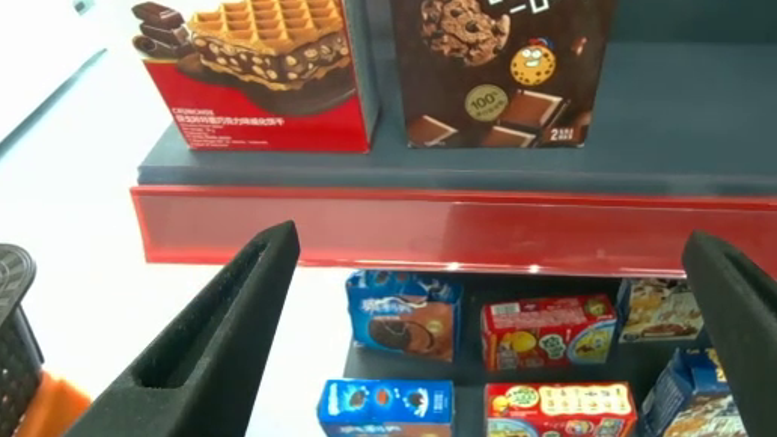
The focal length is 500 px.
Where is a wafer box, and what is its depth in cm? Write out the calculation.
Location: (500, 51)
Edge pixels: (399, 71), (600, 71)
Size in the image = 600 - 399 = 201 px
Physical size: about 8.8 cm
Depth = focal length * physical size / size in the image = 500 * 8.8 / 201 = 21.9 cm
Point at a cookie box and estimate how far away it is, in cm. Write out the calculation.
Location: (544, 416)
Edge pixels: (487, 418), (636, 418)
Size in the image = 636 - 487 = 149 px
Physical size: about 14.8 cm
Depth = focal length * physical size / size in the image = 500 * 14.8 / 149 = 49.7 cm
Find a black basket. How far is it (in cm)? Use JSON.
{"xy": [2, 296], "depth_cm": 27.1}
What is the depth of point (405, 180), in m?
0.24
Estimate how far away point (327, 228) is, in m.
0.24
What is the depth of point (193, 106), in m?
0.23
